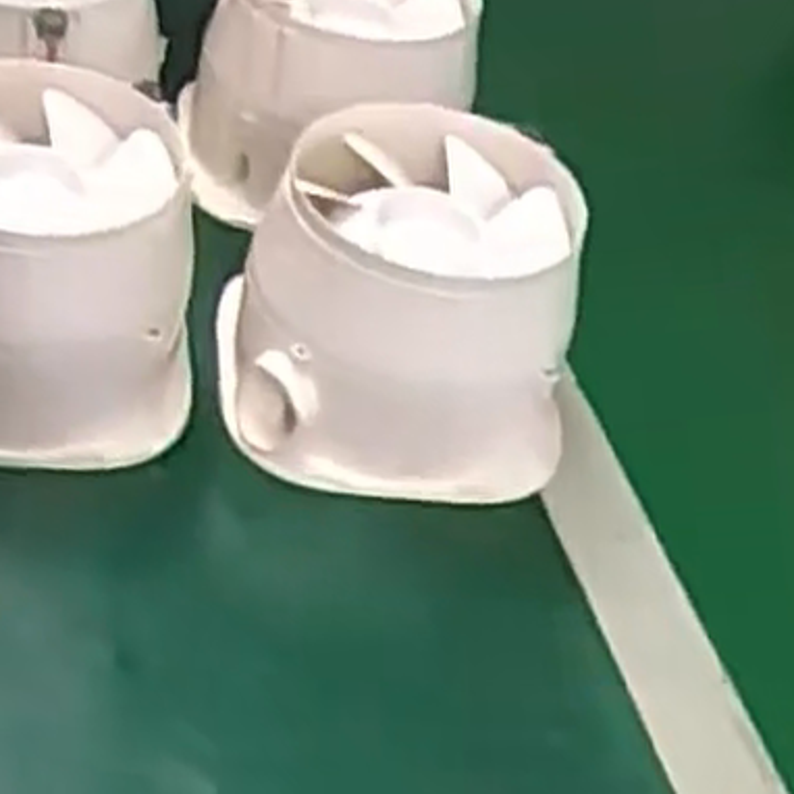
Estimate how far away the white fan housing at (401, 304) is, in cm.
61.5
